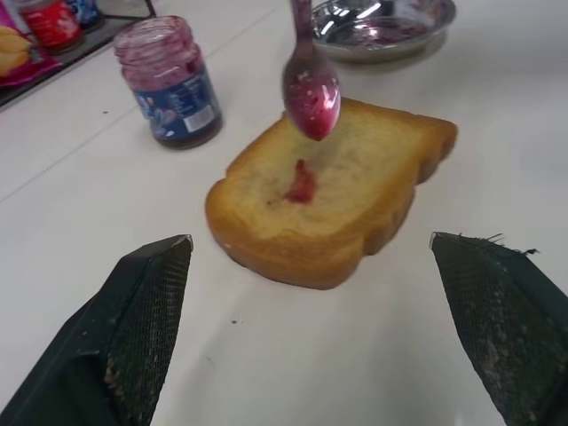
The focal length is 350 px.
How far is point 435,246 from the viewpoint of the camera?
0.100m

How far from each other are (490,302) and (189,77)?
0.764 ft

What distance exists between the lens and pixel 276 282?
18.9 cm

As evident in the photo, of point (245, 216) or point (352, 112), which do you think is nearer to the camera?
point (245, 216)

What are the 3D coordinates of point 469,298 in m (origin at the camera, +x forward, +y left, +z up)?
(0.083, -0.043, -0.020)

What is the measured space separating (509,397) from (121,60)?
0.262 m

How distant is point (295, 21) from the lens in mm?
156

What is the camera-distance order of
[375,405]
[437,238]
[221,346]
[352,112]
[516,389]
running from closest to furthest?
[516,389]
[437,238]
[375,405]
[221,346]
[352,112]

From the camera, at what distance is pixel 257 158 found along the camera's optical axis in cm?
22.4

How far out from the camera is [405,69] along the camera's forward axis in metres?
0.305

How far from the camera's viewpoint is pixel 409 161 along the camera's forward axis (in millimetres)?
200

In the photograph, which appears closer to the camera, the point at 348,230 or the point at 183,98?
the point at 348,230

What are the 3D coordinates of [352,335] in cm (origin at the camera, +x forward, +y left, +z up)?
(16.3, -3.1, -5.6)

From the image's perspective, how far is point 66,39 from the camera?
1.520 ft

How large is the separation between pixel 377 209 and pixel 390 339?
0.064 meters

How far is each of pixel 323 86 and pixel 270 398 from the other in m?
0.138

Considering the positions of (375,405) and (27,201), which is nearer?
(375,405)

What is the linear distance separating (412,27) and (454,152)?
179 mm

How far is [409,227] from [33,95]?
17.24 inches

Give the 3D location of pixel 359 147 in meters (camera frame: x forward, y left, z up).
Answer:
(0.213, -0.045, 0.040)

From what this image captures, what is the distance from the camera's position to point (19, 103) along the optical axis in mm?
393

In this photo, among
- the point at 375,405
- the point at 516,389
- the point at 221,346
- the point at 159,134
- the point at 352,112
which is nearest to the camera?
the point at 516,389

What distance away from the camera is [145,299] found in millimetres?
70
